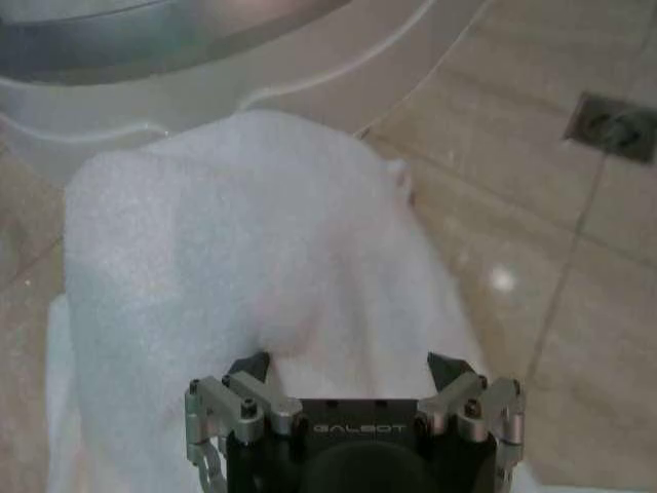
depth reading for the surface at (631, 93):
44.3 cm.
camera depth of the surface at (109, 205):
18.3 cm.
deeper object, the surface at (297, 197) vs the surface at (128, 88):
The surface at (128, 88).
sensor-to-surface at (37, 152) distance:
46.1 cm.
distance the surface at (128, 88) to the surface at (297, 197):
29.3 cm.
